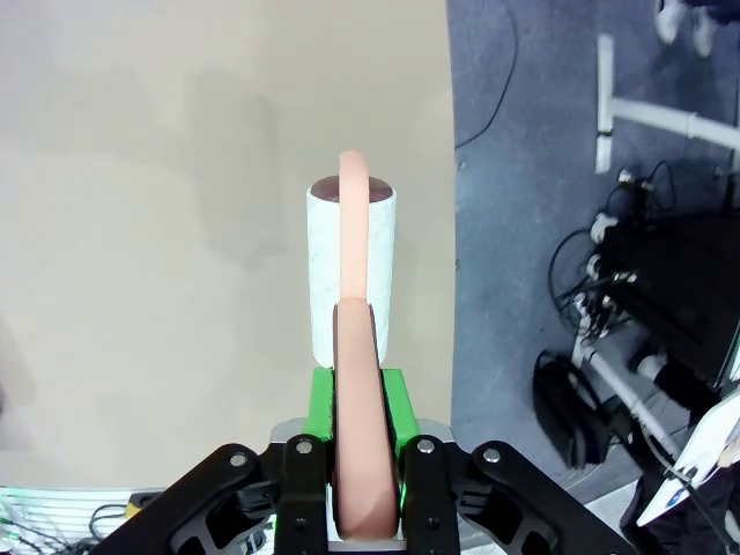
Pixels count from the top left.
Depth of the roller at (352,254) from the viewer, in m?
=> Its depth is about 0.168 m.
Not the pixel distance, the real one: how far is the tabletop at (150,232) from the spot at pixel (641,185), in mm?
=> 1604 mm
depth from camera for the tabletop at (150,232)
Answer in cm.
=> It's roughly 29.5 cm from the lens.
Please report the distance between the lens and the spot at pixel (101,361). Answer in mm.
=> Somewhere near 331 mm.
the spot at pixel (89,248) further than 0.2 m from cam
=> yes
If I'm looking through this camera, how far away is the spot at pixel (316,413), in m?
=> Around 0.121 m.
